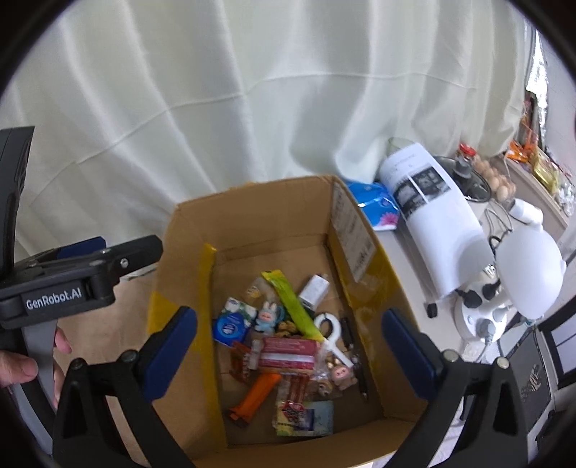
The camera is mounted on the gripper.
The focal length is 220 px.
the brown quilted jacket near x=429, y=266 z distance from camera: No brown quilted jacket visible
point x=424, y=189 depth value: 0.35 metres
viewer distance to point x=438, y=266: 0.31 metres
